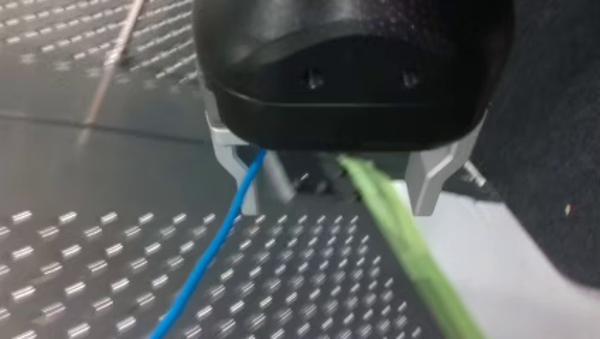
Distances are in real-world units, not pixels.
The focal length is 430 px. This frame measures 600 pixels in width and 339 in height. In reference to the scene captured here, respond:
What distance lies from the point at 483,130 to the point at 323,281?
48.9 cm

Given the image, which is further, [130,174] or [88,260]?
[130,174]

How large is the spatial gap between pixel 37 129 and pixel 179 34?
0.196 meters

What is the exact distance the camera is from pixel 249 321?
237mm

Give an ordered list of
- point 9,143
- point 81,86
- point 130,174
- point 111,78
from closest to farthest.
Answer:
point 9,143, point 130,174, point 81,86, point 111,78

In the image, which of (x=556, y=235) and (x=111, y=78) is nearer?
(x=111, y=78)

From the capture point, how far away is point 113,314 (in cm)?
19.9

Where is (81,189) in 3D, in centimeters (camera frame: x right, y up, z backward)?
(-12.1, -0.4, -23.3)

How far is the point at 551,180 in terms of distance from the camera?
607mm

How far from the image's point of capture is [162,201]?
26.0 centimetres

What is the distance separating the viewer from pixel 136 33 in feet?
1.191

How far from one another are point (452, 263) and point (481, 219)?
14.9 cm

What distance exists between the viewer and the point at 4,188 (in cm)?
20.9

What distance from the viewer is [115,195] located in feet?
0.798

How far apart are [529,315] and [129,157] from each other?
16.20 inches

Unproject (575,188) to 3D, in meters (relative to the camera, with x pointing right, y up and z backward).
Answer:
(0.368, -0.008, -0.588)

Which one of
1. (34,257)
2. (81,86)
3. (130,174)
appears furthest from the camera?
(81,86)

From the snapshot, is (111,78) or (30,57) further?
(111,78)

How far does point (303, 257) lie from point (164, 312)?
107 mm

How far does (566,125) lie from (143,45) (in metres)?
0.550

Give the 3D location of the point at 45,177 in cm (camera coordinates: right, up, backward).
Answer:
(-13.6, 0.3, -22.6)

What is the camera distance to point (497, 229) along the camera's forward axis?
55.1 cm

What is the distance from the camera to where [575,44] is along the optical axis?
0.590 meters
